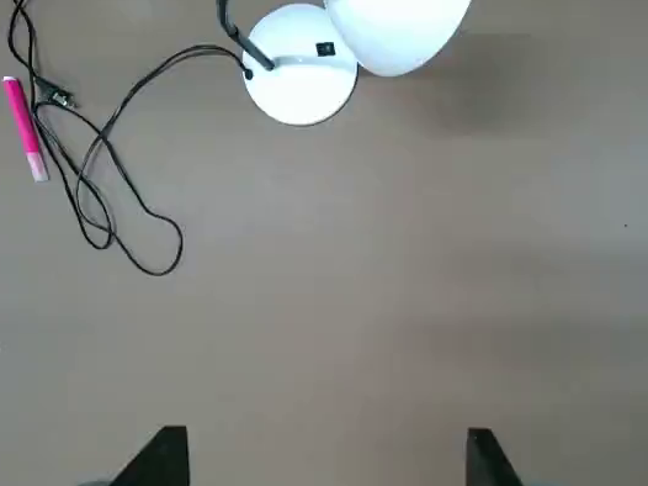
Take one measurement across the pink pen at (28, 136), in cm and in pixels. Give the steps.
Physical size ~ 13.1 cm
Endpoints: (9, 76), (43, 180)
Apparent size = sqrt((43 - 9)**2 + (180 - 76)**2) = 109 px
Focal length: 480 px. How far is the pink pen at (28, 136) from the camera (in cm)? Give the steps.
Depth = focal length * physical size / apparent size = 480 * 13.1 / 109 = 57.7 cm
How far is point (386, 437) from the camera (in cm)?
62.8
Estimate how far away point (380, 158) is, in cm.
58.5
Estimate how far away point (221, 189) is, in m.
0.604
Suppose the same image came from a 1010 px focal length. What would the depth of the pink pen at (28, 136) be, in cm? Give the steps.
Depth = focal length * physical size / apparent size = 1010 * 13.1 / 109 = 121.4 cm
